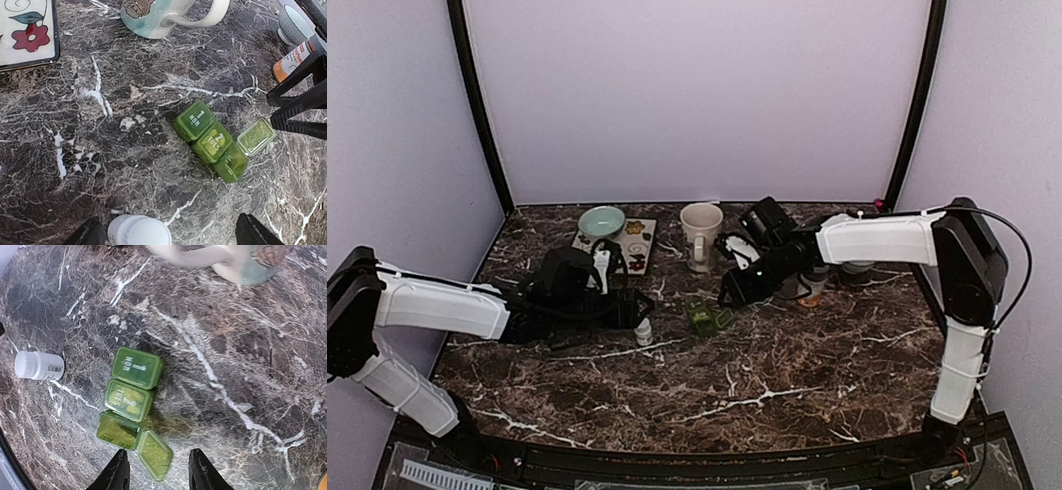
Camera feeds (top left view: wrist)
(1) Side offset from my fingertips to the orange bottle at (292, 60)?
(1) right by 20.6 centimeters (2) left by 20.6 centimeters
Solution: (1)
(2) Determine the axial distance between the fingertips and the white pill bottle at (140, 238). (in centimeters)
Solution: 1.4 centimeters
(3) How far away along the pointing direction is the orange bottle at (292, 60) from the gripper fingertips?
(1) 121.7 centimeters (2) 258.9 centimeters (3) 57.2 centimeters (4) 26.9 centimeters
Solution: (4)
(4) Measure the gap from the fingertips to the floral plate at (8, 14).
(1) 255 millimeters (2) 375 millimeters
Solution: (1)
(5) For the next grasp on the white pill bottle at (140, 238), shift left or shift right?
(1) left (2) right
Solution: (1)
